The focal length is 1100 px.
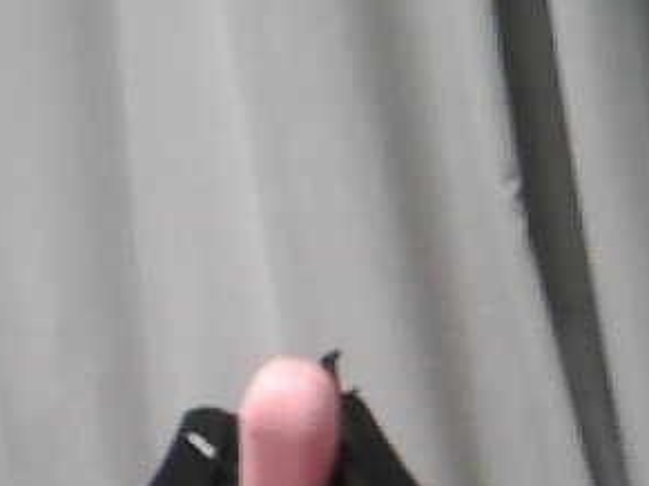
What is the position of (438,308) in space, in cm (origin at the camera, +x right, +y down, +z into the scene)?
(6.7, 3.9, 66.1)

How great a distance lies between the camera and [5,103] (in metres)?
0.740

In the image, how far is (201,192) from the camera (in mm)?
721

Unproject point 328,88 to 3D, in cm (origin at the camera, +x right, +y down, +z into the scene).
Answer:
(0.3, -8.9, 63.0)

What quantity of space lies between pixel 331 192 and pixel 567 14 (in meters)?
0.172

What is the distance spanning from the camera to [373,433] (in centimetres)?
10.5

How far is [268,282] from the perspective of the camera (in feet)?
2.275

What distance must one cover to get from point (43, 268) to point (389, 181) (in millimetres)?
271

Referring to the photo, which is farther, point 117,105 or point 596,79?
point 117,105

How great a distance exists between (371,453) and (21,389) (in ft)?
2.440

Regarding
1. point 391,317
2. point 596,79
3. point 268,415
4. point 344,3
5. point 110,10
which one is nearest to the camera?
point 268,415

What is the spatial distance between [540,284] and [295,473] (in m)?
0.516

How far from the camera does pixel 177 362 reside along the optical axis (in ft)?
2.489

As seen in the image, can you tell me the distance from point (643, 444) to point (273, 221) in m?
0.244

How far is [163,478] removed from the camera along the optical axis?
0.317 ft

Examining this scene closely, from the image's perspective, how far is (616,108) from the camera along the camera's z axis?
1.842ft

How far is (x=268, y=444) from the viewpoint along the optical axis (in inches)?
3.87

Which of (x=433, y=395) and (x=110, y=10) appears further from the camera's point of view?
(x=110, y=10)

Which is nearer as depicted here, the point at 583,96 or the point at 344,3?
the point at 583,96

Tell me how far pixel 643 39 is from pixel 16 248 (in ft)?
1.452

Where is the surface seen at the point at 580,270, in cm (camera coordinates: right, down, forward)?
(13.7, 1.4, 60.1)

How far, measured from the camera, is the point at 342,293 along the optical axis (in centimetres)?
66.8

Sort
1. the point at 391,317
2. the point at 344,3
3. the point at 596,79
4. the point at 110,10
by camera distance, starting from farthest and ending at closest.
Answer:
the point at 110,10 → the point at 391,317 → the point at 344,3 → the point at 596,79
